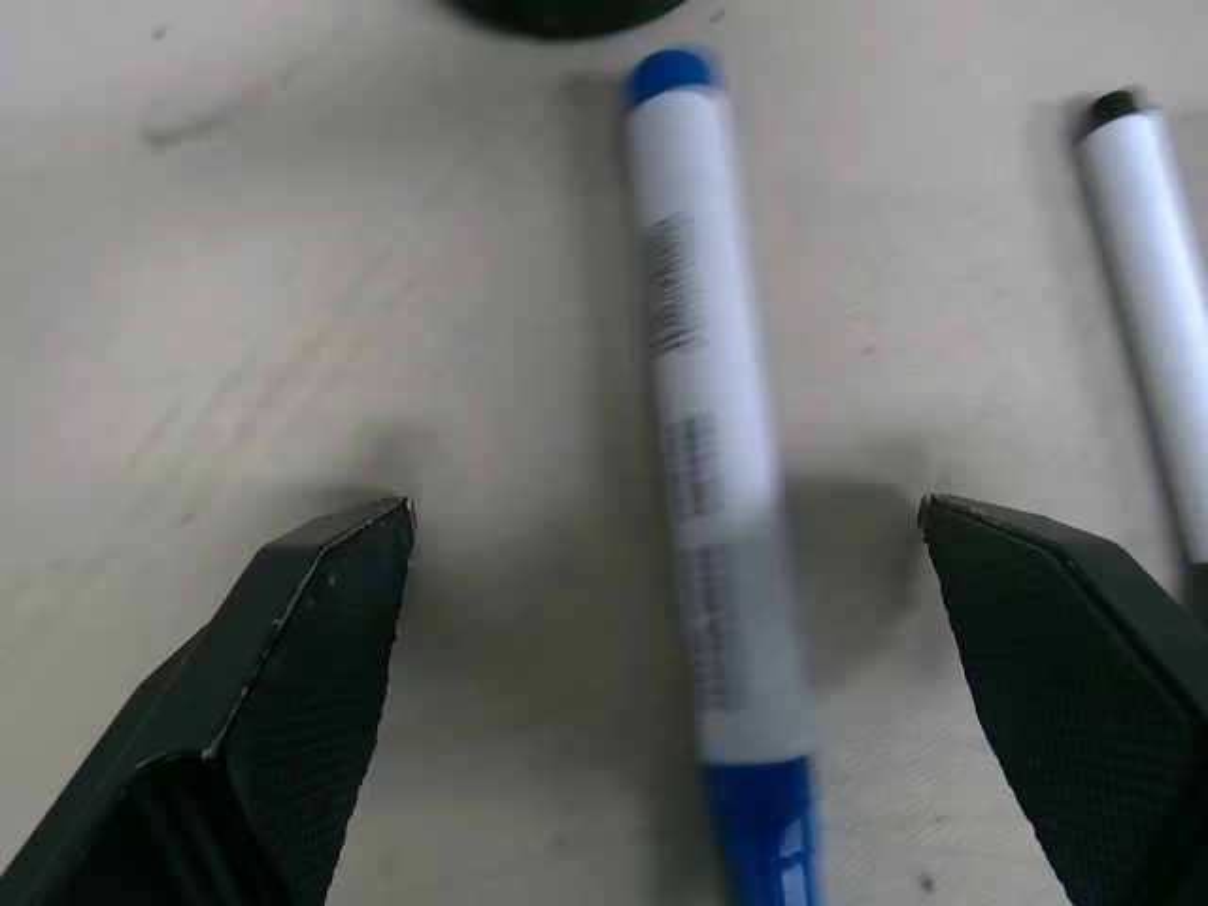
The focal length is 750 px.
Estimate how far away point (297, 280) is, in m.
0.116
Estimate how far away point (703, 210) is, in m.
0.108
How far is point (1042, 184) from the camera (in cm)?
12.0
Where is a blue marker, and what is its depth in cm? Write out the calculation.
Pixel: (708, 472)
Edges: (665, 486), (777, 473)
Apparent size = √((777 - 665)² + (486 - 473)²) = 113 px
Physical size ≈ 1.6 cm
Distance = focal length × physical size / apparent size = 750 × 1.6 / 113 = 10.6 cm
